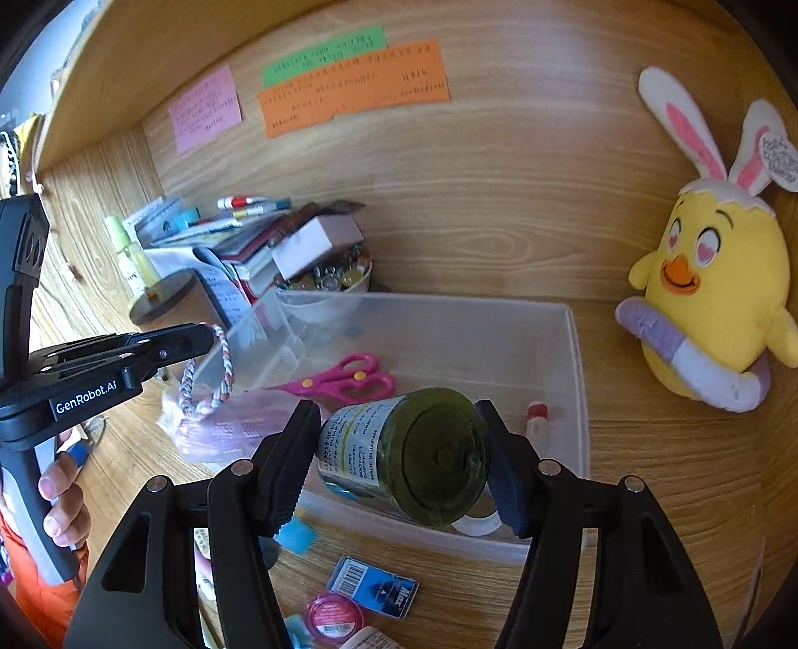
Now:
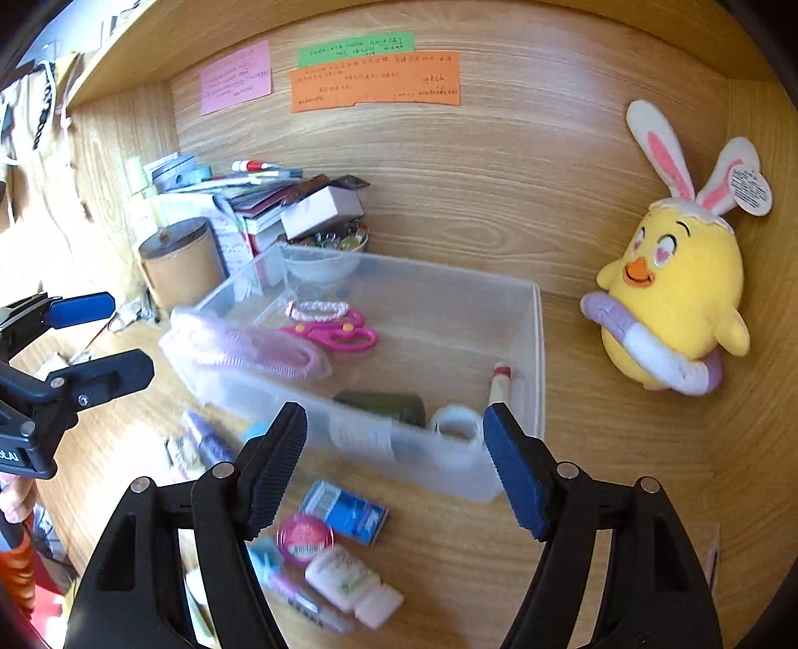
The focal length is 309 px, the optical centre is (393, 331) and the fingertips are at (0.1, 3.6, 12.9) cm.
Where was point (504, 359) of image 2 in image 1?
[539, 394]
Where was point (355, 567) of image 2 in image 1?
[388, 646]
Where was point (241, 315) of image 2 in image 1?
[246, 367]
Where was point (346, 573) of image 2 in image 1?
out of view
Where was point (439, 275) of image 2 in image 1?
[455, 305]
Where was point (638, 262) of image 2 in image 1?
[678, 262]
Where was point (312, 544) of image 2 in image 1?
[342, 624]
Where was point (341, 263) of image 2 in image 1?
[344, 302]
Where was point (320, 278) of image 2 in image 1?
[325, 318]
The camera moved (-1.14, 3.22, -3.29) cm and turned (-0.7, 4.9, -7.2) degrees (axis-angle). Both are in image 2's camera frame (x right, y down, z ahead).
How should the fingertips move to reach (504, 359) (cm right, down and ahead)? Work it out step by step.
Same point in image 1: (539, 394)
Lens distortion: too large to triangulate
Depth by eye: about 26.3 cm
Right of the camera: about 10.0 cm
Down from the camera: about 2.5 cm
Offset = (right, down, depth) - fingertips = (10.0, 2.5, 26.3) - (0.1, 3.6, 12.9) = (9.9, -1.1, 13.4) cm
Between the fingers? no
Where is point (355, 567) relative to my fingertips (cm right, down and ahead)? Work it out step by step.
Same point in image 1: (388, 646)
Lens distortion: too large to triangulate
Depth by eye: about 12.4 cm
Right of the camera: about -1.9 cm
Down from the camera: about 12.1 cm
Offset = (right, down, depth) - fingertips = (-1.9, 12.1, 12.4) - (0.1, 3.6, 12.9) = (-2.0, 8.5, -0.5) cm
Between the fingers? no
